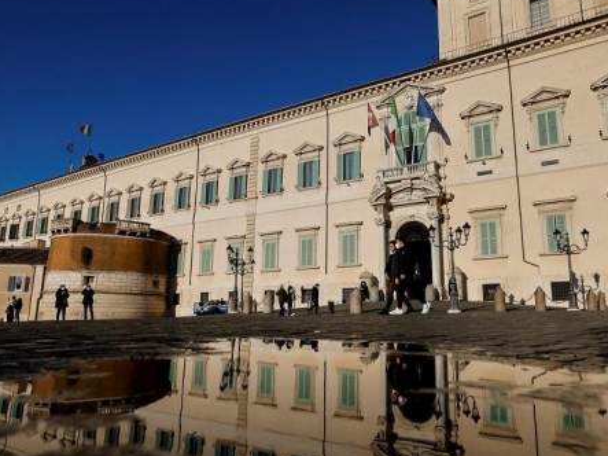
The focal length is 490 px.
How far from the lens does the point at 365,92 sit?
2502cm

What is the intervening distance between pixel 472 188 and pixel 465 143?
2185mm

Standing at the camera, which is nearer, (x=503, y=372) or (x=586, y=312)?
(x=503, y=372)

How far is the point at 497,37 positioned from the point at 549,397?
24076 millimetres

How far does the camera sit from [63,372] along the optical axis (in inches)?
109

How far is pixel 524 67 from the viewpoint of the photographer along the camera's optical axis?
20.4 metres

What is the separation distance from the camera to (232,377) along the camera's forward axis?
2.74 meters

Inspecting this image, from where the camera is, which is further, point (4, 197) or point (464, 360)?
point (4, 197)

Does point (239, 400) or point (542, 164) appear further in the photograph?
point (542, 164)

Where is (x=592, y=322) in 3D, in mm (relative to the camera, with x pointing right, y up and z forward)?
(5828, -1889, 9707)

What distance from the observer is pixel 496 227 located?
2005 cm

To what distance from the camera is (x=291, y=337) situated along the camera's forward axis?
6166mm

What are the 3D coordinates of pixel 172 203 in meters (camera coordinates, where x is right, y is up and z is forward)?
(-8.81, 1.66, 33.11)

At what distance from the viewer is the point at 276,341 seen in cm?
542

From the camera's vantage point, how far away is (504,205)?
1991 centimetres

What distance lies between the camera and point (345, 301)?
2344 centimetres

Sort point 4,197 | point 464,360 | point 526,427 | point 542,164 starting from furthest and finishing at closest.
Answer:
point 4,197, point 542,164, point 464,360, point 526,427

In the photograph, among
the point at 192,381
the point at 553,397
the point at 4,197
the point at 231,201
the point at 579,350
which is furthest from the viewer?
the point at 4,197

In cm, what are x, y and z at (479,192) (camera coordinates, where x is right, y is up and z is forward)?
(765, 153, 2078)

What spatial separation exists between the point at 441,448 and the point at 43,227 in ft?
159

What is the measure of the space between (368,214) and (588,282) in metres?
9.86

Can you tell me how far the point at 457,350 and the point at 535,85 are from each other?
19363 millimetres

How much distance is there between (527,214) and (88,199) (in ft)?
108
